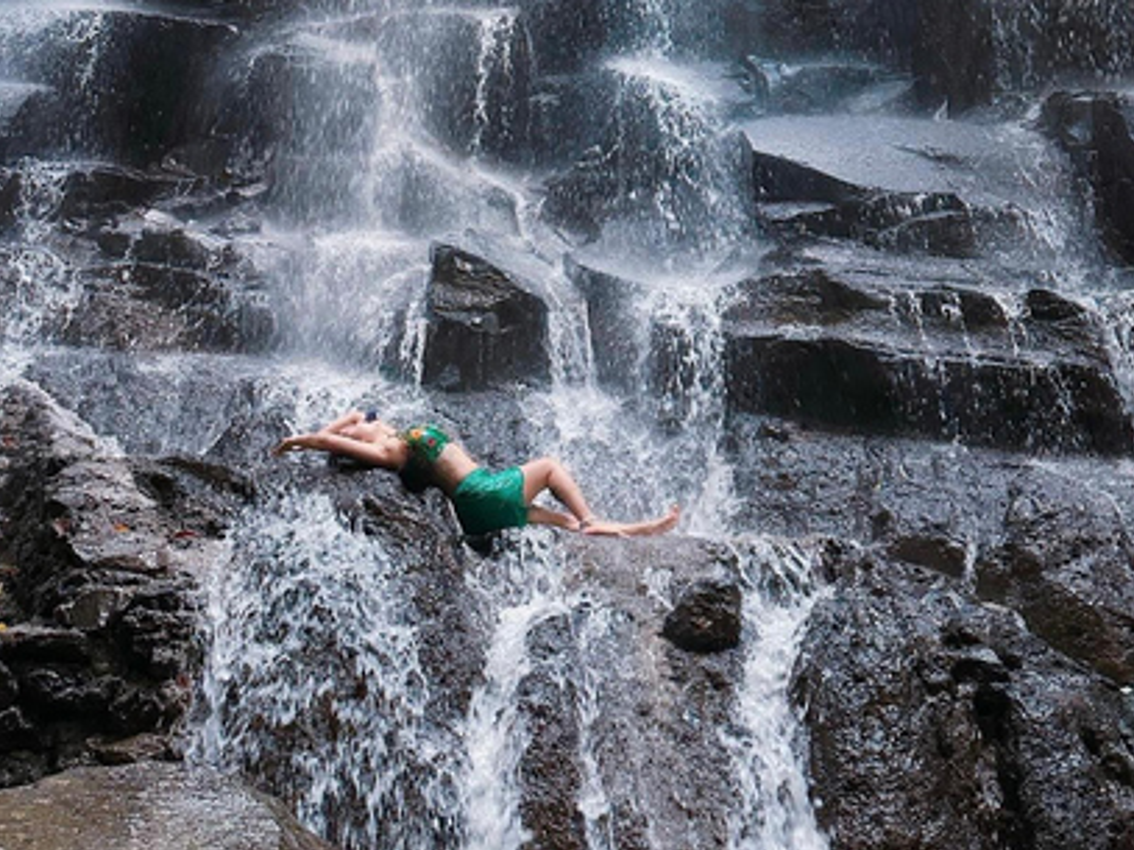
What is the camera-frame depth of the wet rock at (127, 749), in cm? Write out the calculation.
Edges: (87, 752), (175, 746)
Actual size across the view ≈ 38.8 cm
Size in pixels = sqrt((175 - 87)^2 + (752 - 746)^2) = 88 px
Focal length ≈ 1070 px
Distance from the camera = focal length * actual size / size in pixels = 1070 * 38.8 / 88 = 471.8 cm
